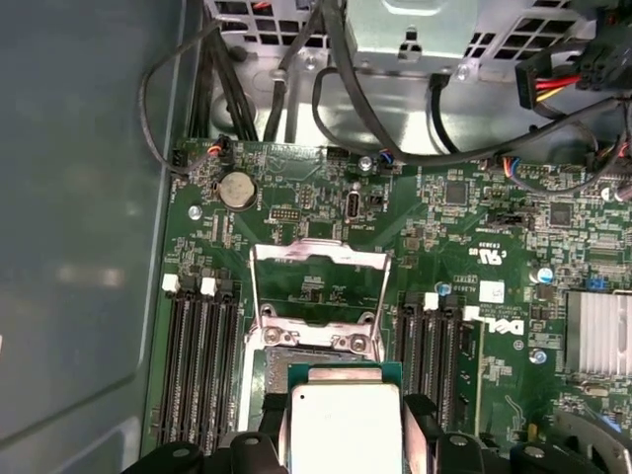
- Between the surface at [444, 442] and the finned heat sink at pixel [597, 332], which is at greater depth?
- It would be the finned heat sink at pixel [597, 332].
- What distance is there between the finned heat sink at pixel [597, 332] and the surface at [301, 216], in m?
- My estimate is 0.168 m.
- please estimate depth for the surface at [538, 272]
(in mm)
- 205 mm.
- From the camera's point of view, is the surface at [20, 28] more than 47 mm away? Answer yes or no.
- Yes
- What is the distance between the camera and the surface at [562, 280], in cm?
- 21.2 cm or so.
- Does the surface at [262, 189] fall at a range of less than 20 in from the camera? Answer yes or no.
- Yes
